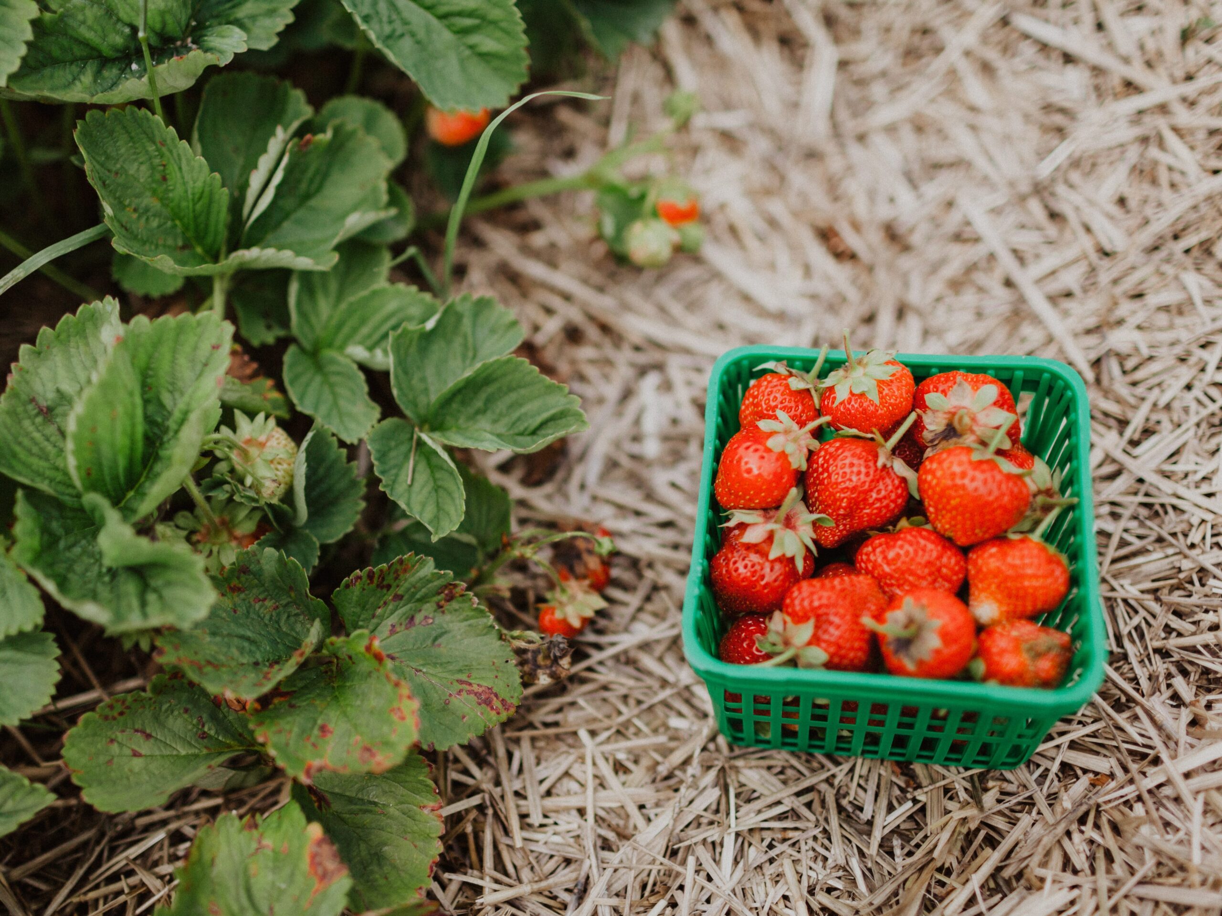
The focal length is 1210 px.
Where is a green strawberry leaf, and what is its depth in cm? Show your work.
Position in the image: (149, 410)
Opposite edges: (103, 493), (203, 315)
Apparent span = √((203 − 103)² + (493 − 315)²) = 204 px
Real span ≈ 5.9 cm
Distance = focal length × real span ÷ apparent span = 1210 × 5.9 ÷ 204 = 35.0 cm
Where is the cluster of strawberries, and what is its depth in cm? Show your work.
Position in the image: (876, 535)
Opposite edges: (727, 445), (1069, 637)
Apparent span = √((1069 − 727)² + (637 − 445)²) = 392 px
Real span ≈ 11.7 cm
Distance = focal length × real span ÷ apparent span = 1210 × 11.7 ÷ 392 = 36.1 cm
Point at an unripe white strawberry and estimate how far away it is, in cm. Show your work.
Position in the image: (260, 455)
Opposite edges: (236, 410), (282, 495)
Apparent span = √((282 − 236)² + (495 − 410)²) = 97 px
Real span ≈ 3.0 cm
Distance = focal length × real span ÷ apparent span = 1210 × 3.0 ÷ 97 = 37.4 cm
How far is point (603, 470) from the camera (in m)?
0.487
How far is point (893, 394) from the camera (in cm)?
37.2
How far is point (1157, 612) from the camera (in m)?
0.391
